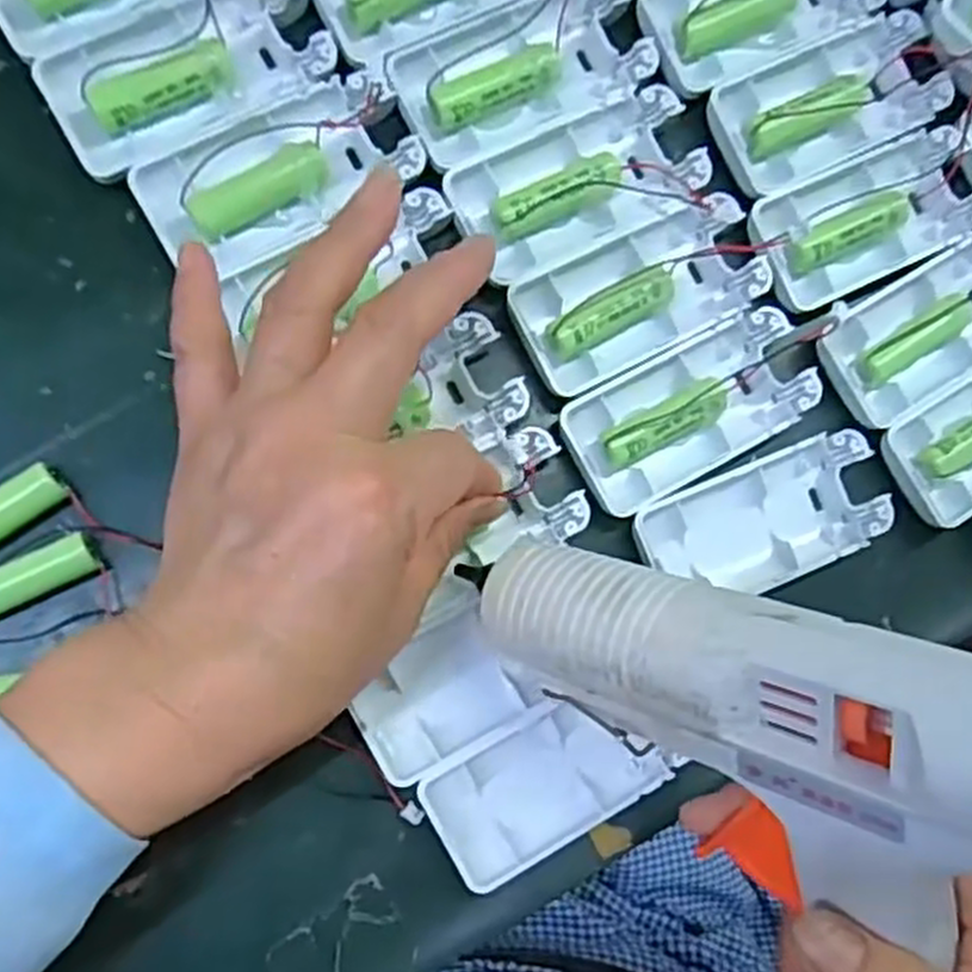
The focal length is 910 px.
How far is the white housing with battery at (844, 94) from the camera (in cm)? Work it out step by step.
Edges: (732, 176), (949, 77)
Real span ≈ 9.3 cm
Span in pixels = √((949 - 732)² + (176 - 77)²) = 239 px
Depth = focal length × real span / span in pixels = 910 × 9.3 / 239 = 35.4 cm
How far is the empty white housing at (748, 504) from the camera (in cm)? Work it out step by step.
Edges: (639, 552), (871, 452)
Real span ≈ 9.4 cm
Span in pixels = √((871 - 639)² + (552 - 452)²) = 253 px
Depth = focal length × real span / span in pixels = 910 × 9.4 / 253 = 33.8 cm
